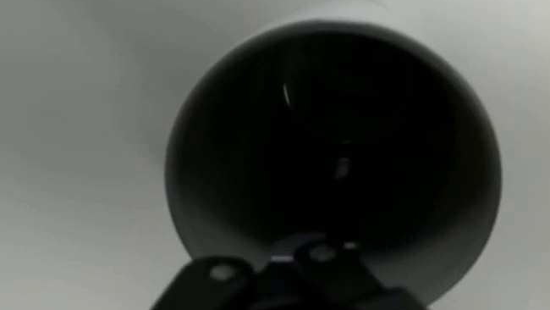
Find the depth of point <531, 191>.
~284 mm.
Between point <29, 253> and point <235, 35>, which is further from where the shot was taken?
Point <29, 253>.
Point <29, 253> from point <82, 224>, distance?
~32 mm.
I'd like the distance from the camera to point <437, 36>.
~265 mm.
What depth would a depth sensor at the camera report for point <108, 12>?
~280 mm.
